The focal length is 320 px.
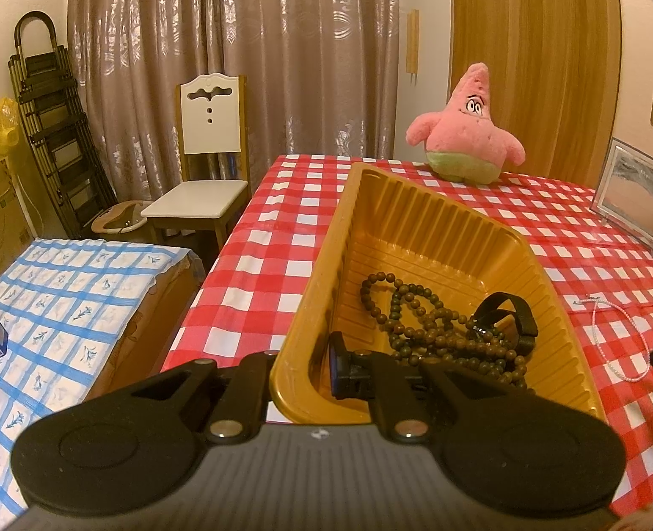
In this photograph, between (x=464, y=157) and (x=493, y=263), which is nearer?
(x=493, y=263)

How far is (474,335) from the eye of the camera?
0.223 metres

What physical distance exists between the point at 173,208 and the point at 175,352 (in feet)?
3.841

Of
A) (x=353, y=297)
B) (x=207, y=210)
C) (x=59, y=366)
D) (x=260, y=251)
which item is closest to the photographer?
(x=353, y=297)

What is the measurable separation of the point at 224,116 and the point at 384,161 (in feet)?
3.343

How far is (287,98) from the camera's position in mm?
1334

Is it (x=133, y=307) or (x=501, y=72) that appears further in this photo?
(x=133, y=307)

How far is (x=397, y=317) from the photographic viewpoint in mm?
238

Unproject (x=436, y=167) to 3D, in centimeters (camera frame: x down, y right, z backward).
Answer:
(-19.0, 21.3, -56.7)

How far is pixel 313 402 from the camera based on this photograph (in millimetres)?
100

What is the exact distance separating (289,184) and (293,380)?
459 millimetres

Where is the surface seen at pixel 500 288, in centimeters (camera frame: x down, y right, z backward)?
(2.5, 18.8, -30.4)

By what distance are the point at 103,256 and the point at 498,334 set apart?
1042mm

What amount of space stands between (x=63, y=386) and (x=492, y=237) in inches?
31.53

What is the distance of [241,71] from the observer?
1251 mm

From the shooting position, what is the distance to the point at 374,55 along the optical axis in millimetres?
1200

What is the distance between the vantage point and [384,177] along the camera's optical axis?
30.5 centimetres

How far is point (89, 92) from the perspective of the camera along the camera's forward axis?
1.292 metres

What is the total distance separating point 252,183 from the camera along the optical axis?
1.548 meters

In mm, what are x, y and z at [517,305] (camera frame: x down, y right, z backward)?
(32, 153, -219)

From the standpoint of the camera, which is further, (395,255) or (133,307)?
(133,307)

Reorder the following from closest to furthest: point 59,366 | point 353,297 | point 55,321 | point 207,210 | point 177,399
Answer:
point 177,399
point 353,297
point 59,366
point 55,321
point 207,210

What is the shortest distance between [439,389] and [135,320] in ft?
2.494
